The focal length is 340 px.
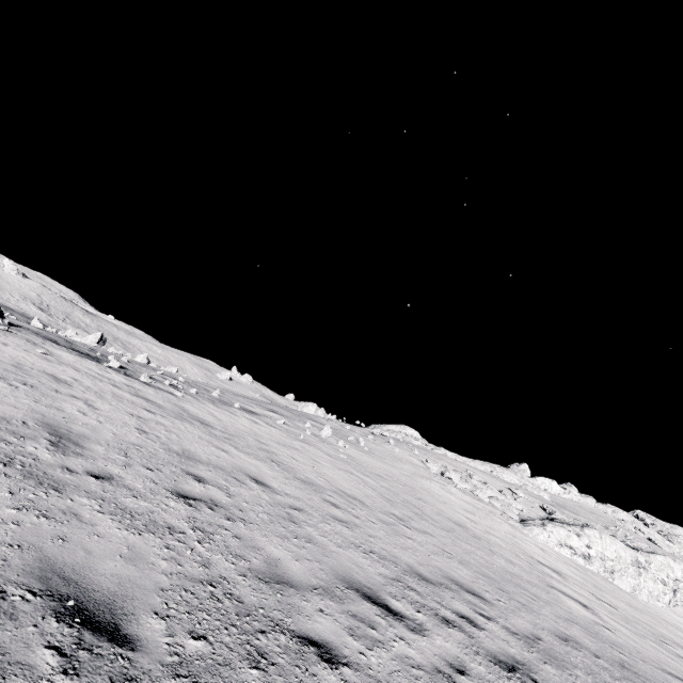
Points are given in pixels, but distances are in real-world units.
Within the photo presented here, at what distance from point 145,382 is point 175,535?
11.1 m

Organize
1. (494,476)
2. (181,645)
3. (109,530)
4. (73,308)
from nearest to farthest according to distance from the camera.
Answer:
(181,645)
(109,530)
(494,476)
(73,308)

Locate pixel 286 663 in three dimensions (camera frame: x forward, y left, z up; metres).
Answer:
(3.32, 0.53, -3.12)

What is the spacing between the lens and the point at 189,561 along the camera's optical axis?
164 inches

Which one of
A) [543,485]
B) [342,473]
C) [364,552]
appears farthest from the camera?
[543,485]

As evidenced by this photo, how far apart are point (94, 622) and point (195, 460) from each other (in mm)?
5244

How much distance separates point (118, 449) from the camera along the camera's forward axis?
640 cm

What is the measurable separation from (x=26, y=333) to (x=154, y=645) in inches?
626

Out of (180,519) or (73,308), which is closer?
(180,519)

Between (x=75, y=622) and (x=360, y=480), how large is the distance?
39.8ft

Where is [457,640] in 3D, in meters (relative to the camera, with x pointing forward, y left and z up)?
(5.42, -1.84, -4.75)

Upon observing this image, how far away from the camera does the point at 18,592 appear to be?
270 centimetres

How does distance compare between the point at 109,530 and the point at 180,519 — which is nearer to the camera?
the point at 109,530

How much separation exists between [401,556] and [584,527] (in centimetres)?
1966

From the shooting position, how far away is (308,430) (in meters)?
19.8

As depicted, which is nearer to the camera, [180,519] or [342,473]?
[180,519]

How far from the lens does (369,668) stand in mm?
3830

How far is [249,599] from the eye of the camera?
4008 millimetres

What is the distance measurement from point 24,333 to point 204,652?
1582 cm

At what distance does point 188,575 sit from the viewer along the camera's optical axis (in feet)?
12.8

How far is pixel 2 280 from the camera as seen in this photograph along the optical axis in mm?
61000

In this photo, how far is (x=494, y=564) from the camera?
11750mm

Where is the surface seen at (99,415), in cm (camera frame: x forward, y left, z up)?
(775, 549, -168)
